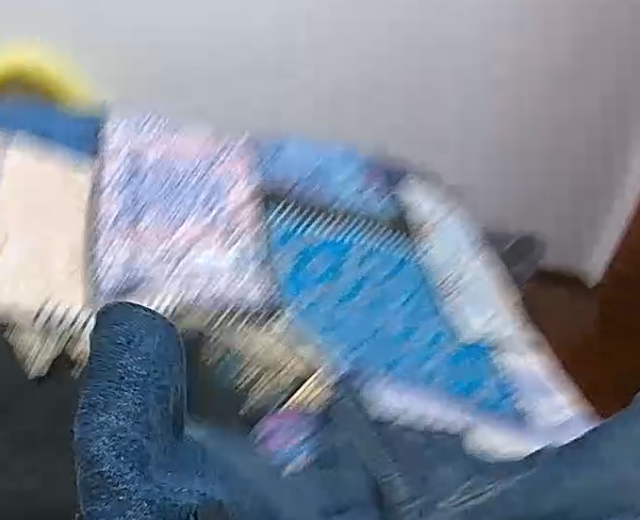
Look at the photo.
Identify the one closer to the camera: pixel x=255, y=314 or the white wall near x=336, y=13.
It looks like pixel x=255, y=314 is nearer.
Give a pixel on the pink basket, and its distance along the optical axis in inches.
There isn't a pink basket in this view.
